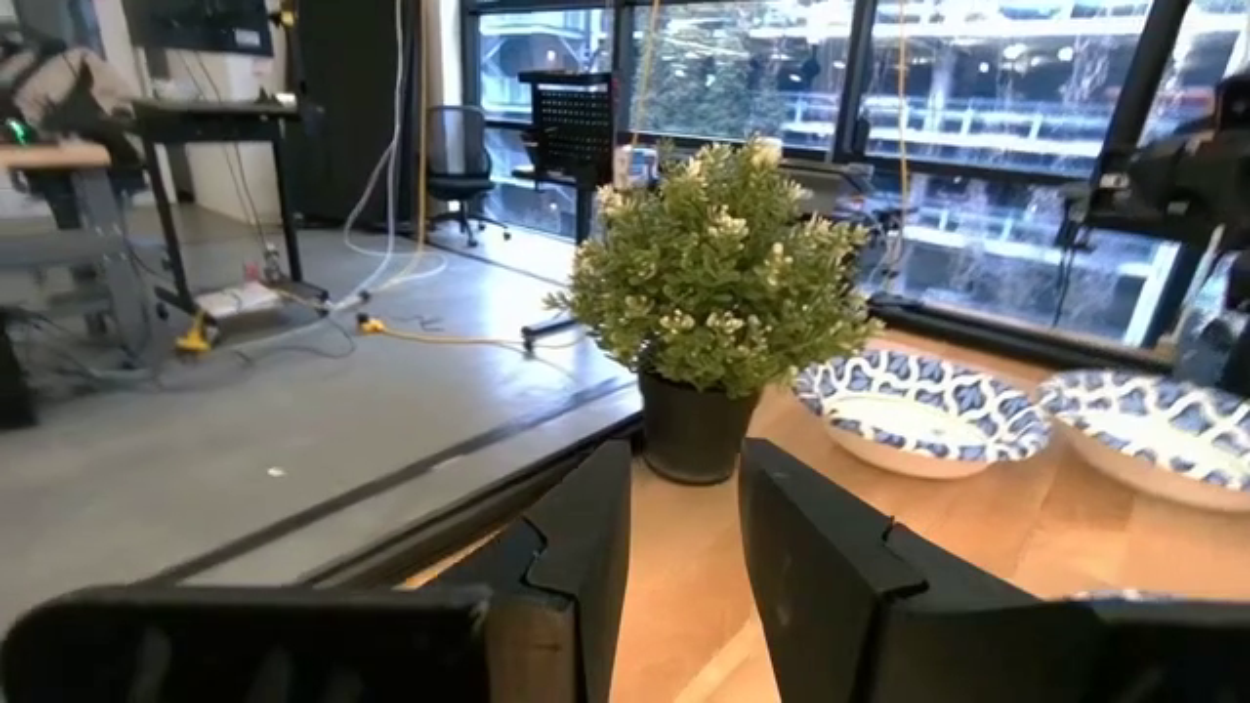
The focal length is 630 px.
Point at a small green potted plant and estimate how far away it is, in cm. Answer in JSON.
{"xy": [713, 299], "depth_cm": 31.8}
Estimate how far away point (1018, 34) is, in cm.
248.8
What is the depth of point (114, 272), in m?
2.324
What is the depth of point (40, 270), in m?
2.177
